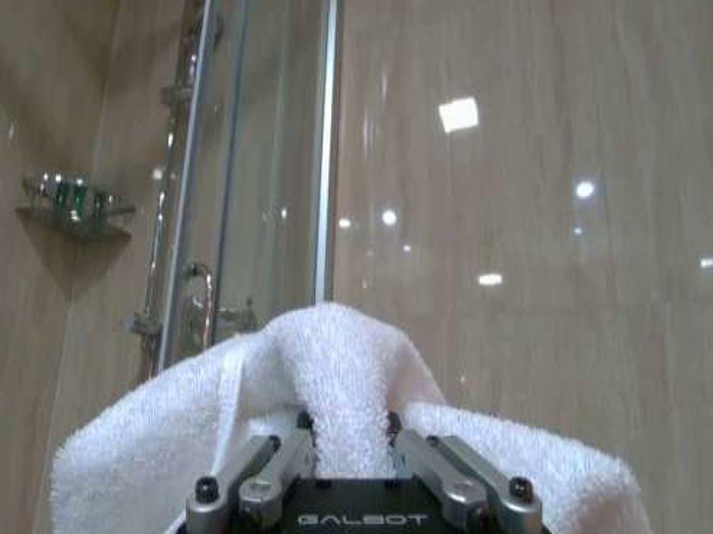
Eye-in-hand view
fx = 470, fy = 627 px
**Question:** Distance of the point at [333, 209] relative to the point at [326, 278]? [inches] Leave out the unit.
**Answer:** 5.9

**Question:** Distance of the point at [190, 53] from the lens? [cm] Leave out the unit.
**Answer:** 150.3

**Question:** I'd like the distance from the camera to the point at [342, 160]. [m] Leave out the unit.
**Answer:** 1.262

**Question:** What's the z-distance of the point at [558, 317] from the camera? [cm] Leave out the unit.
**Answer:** 100.9

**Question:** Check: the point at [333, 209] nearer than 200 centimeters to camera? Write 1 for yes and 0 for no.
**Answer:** 1

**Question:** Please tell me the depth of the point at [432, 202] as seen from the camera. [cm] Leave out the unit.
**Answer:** 115.8

